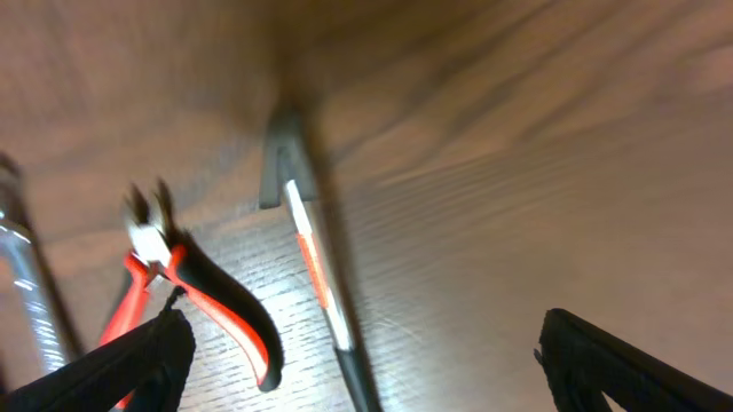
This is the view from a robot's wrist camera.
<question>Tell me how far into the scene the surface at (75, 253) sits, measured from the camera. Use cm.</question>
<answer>Maybe 16.3 centimetres.</answer>
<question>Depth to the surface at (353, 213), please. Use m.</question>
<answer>Depth: 0.169 metres.</answer>
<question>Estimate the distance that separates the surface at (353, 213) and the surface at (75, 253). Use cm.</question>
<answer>Approximately 12.5 centimetres.</answer>
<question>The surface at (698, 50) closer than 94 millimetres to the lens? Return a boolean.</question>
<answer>False</answer>
